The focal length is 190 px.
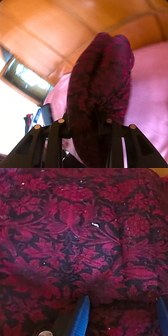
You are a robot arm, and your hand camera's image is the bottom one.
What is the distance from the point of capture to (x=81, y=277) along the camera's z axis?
0.153 meters

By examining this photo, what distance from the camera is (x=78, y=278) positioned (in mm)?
153

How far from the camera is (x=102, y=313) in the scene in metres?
0.146

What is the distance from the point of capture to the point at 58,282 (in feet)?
0.486

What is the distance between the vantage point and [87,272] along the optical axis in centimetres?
15.5

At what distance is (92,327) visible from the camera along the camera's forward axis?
0.137 metres
